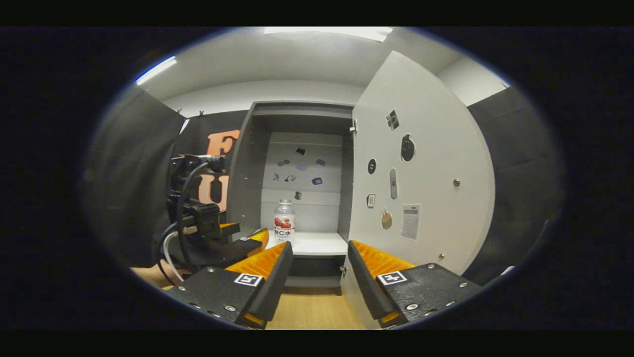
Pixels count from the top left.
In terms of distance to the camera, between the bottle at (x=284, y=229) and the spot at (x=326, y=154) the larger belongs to the spot at (x=326, y=154).
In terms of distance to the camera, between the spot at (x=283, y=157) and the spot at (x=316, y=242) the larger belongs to the spot at (x=283, y=157).
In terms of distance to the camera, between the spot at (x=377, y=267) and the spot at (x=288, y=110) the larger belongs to the spot at (x=288, y=110).
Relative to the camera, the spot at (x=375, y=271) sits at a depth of 7.8 centimeters.
